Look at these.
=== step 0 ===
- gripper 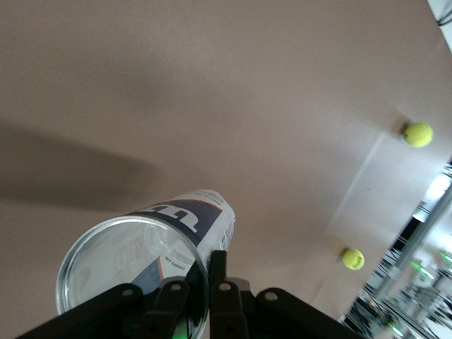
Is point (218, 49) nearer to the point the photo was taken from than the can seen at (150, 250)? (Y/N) N
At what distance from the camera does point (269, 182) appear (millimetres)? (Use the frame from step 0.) about 525 millimeters
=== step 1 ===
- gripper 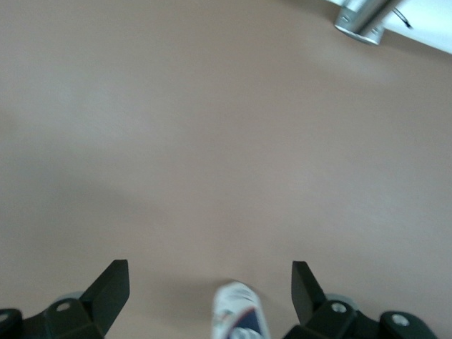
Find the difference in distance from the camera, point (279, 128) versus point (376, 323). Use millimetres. about 394 millimeters
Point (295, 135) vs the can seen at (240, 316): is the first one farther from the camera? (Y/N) Y
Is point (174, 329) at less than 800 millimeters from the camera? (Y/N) Y
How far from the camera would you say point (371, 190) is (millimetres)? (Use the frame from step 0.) about 893 millimeters
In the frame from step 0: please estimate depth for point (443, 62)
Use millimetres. about 776 millimeters
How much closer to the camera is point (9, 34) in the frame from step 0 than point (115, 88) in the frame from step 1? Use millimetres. 274 millimeters
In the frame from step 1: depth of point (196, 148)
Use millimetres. about 493 millimeters
